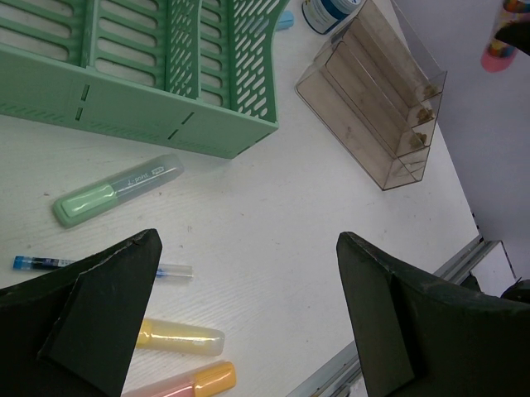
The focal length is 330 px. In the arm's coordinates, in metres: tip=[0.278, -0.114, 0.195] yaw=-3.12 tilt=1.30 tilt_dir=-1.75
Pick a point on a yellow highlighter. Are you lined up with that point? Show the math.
Yellow highlighter: at (178, 337)
Going straight down, the gripper lands at: (137, 276)
Offset right in the image ≈ 0.039 m
Offset up in the image ≈ -0.051 m
Image right, in the arm's axes = (cos(yaw), sin(yaw)) = (cos(-3.12), sin(-3.12)) = (-1.000, -0.022)
Image up, in the arm's axes = (-sin(yaw), cos(yaw)) = (0.022, -1.000)
Move = offset right × image right + offset up × image up = 0.039 × (-1.000, -0.022) + (-0.051) × (0.022, -1.000) = (-0.040, 0.050) m
Goal = tip + move = (0.278, -0.114) + (-0.040, 0.050) = (0.238, -0.064) m
Length of the move = √((-0.040)² + 0.050²) = 0.064 m
Lined up (within 0.02 m)? 0.064 ≥ 0.02, so no
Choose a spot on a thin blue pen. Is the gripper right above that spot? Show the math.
Thin blue pen: at (41, 263)
Going straight down, the gripper lands at: (137, 276)
Offset right in the image ≈ -0.074 m
Offset up in the image ≈ 0.003 m
Image right, in the arm's axes = (cos(yaw), sin(yaw)) = (cos(-3.12), sin(-3.12)) = (-1.000, -0.022)
Image up, in the arm's axes = (-sin(yaw), cos(yaw)) = (0.022, -1.000)
Move = offset right × image right + offset up × image up = -0.074 × (-1.000, -0.022) + 0.003 × (0.022, -1.000) = (0.074, -0.001) m
Goal = tip + move = (0.278, -0.114) + (0.074, -0.001) = (0.352, -0.115) m
Length of the move = √(0.074² + (-0.001)²) = 0.074 m
Lined up (within 0.02 m)? 0.074 ≥ 0.02, so no
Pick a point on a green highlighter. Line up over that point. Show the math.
Green highlighter: at (116, 191)
Going straight down, the gripper lands at: (137, 276)
Offset right in the image ≈ -0.032 m
Offset up in the image ≈ 0.068 m
Image right, in the arm's axes = (cos(yaw), sin(yaw)) = (cos(-3.12), sin(-3.12)) = (-1.000, -0.022)
Image up, in the arm's axes = (-sin(yaw), cos(yaw)) = (0.022, -1.000)
Move = offset right × image right + offset up × image up = -0.032 × (-1.000, -0.022) + 0.068 × (0.022, -1.000) = (0.033, -0.067) m
Goal = tip + move = (0.278, -0.114) + (0.033, -0.067) = (0.311, -0.181) m
Length of the move = √(0.033² + (-0.067)²) = 0.075 m
Lined up before moving (within 0.02 m)? 0.075 ≥ 0.02, so no
